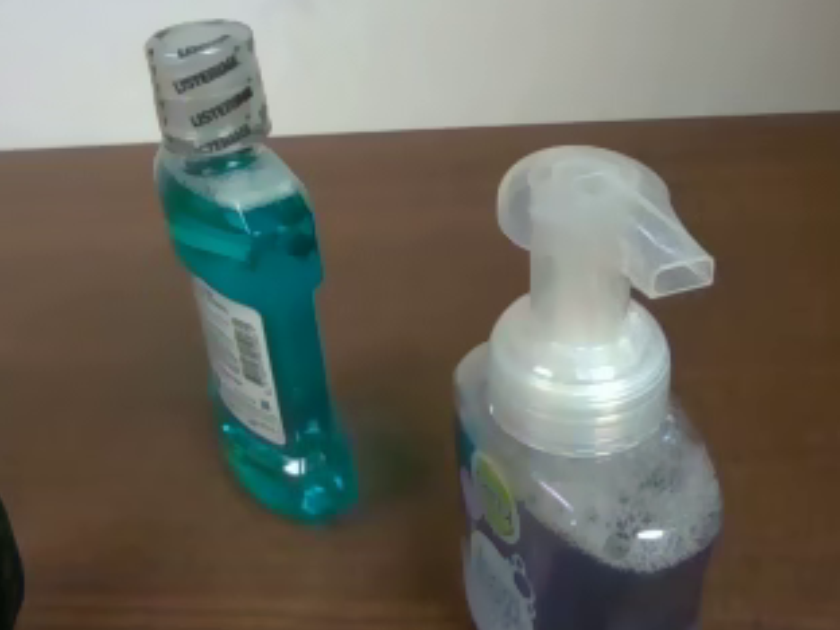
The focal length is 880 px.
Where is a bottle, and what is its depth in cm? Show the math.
Location: (590, 483)
Edge pixels: (460, 432), (688, 425)
Span in pixels = √((688 − 460)² + (432 − 425)²) = 228 px
True span ≈ 5.2 cm
Distance from the camera = focal length × true span ÷ span in pixels = 880 × 5.2 ÷ 228 = 20.1 cm
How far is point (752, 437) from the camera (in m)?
0.34
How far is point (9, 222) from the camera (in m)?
0.53
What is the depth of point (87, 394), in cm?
38.3
